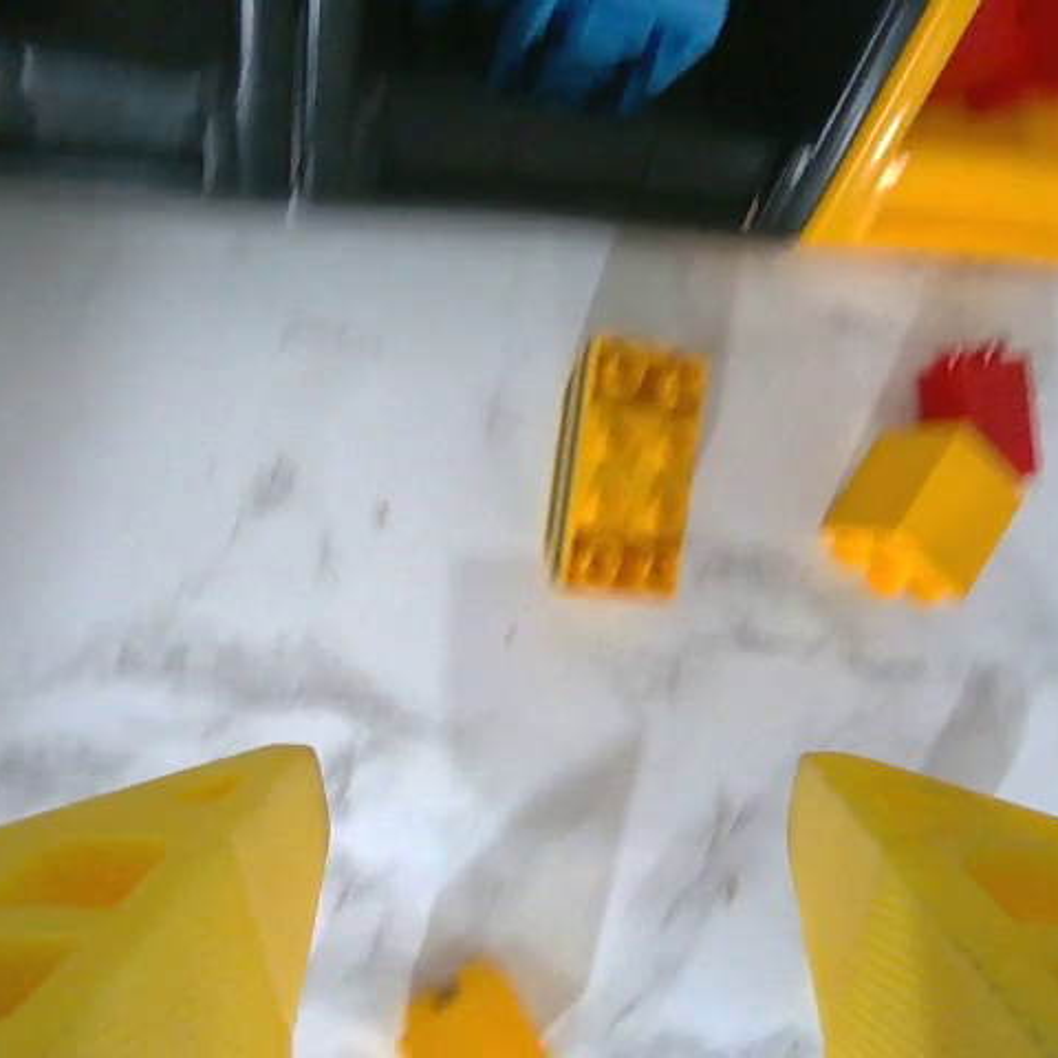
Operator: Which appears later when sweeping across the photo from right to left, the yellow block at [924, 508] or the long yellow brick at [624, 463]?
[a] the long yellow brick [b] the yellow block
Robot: [a] the long yellow brick
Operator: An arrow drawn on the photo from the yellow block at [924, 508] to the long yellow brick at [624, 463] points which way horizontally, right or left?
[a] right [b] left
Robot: [b] left
